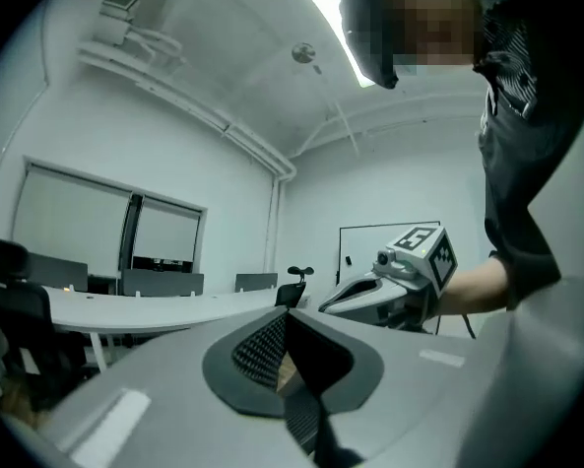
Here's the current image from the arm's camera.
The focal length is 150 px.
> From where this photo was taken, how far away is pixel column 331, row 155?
2.58 metres
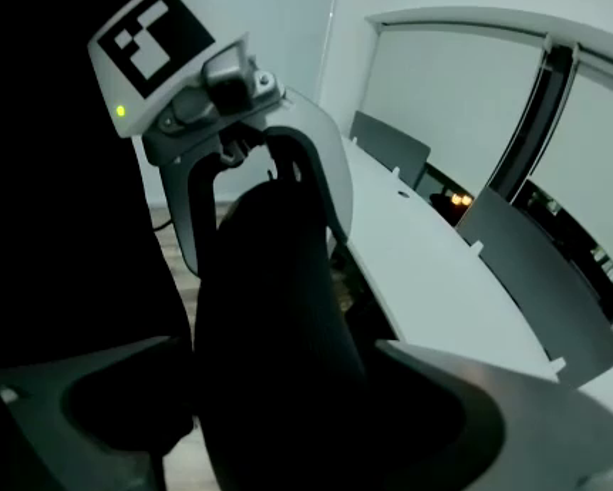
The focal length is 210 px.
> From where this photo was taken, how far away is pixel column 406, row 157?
1.17 metres
